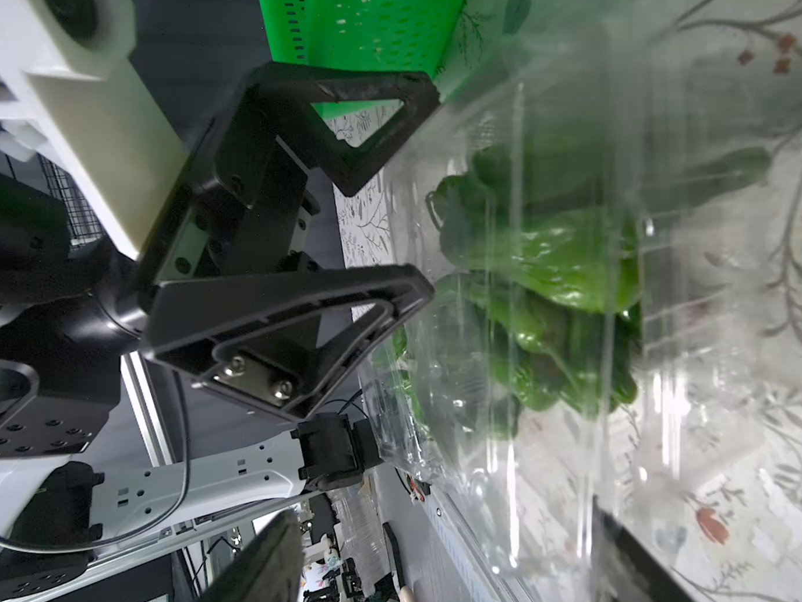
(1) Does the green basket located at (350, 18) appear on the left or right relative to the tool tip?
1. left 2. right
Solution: 1. left
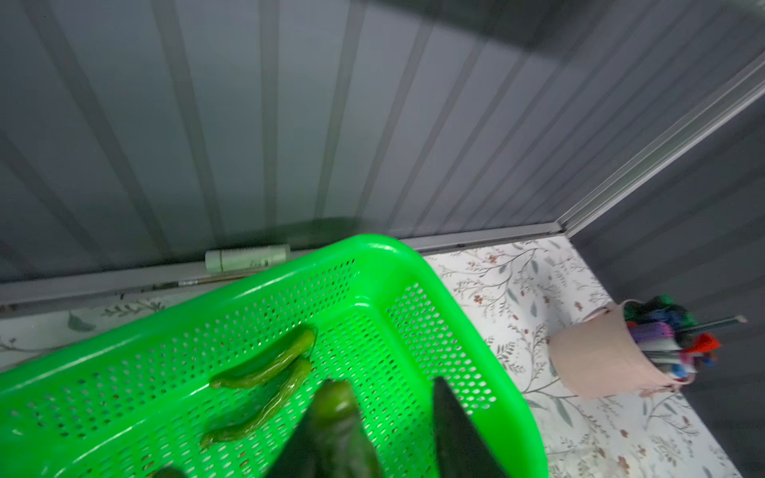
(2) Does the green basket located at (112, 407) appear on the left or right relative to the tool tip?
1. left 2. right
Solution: 1. left
